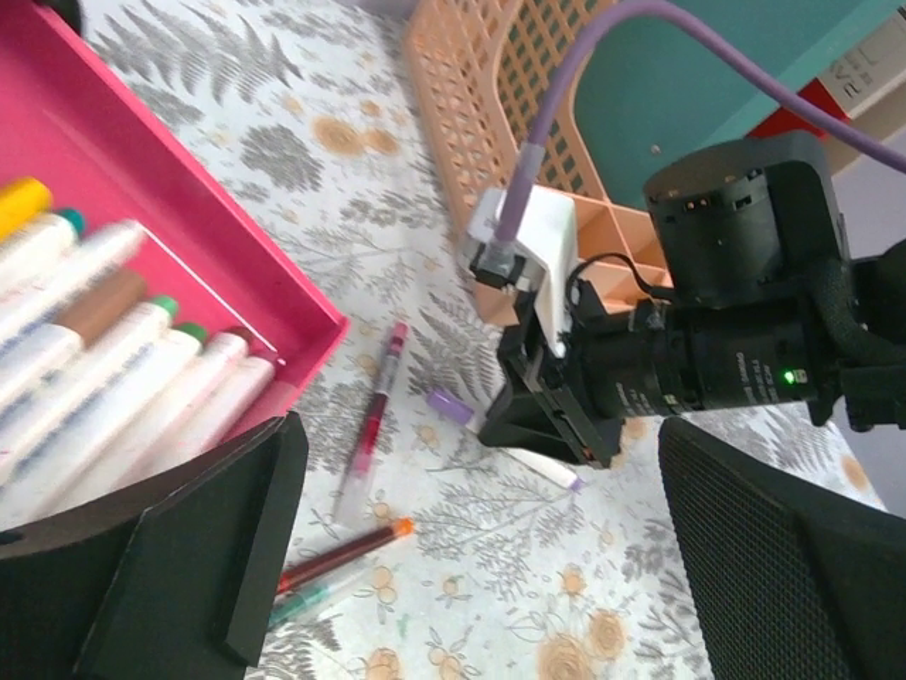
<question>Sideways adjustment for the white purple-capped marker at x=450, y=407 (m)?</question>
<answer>My estimate is 0.022 meters left.</answer>
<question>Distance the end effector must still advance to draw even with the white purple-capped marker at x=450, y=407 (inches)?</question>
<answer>5.9 inches more.</answer>
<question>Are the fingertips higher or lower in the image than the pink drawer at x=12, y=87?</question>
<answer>In the image, the fingertips appear lower than the pink drawer at x=12, y=87.</answer>
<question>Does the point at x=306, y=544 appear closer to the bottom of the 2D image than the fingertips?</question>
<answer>Yes.</answer>
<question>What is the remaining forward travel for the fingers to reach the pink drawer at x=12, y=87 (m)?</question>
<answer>Approx. 0.111 meters.</answer>
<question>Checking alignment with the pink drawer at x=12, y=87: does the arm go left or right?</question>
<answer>From what I can see, left.</answer>
